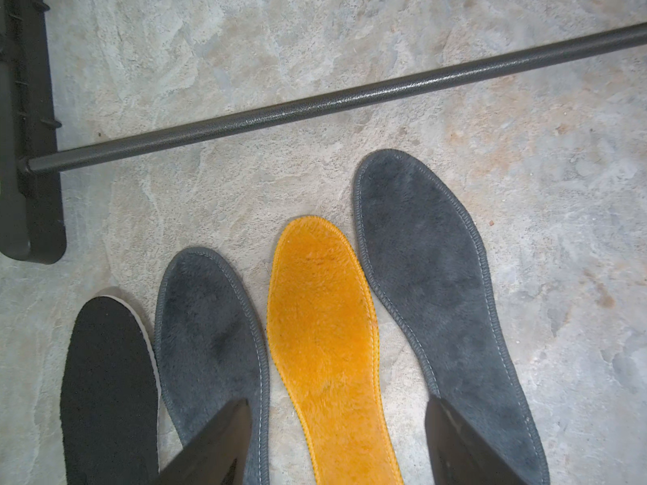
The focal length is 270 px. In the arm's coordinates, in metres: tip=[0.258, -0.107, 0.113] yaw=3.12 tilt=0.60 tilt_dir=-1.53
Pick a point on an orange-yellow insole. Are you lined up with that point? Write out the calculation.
Orange-yellow insole: pixel (321, 319)
Spot straight below the gripper: (344, 348)
Offset right in the picture ≈ -0.016 m
Offset up in the picture ≈ 0.019 m
Picture right, in the arm's axes = (cos(yaw), sin(yaw)) = (cos(3.12), sin(3.12)) = (-1.000, 0.022)
Picture up, in the arm's axes = (-sin(yaw), cos(yaw)) = (-0.022, -1.000)
Move = offset right · picture right + offset up · picture up = -0.016 · (-1.000, 0.022) + 0.019 · (-0.022, -1.000) = (0.016, -0.019) m
New position = tip + move = (0.258, -0.107) + (0.016, -0.019) = (0.274, -0.126) m
Distance to move = √(0.016² + (-0.019)²) = 0.025 m
Lined up (within 0.02 m)? 0.025 ≥ 0.02, so no
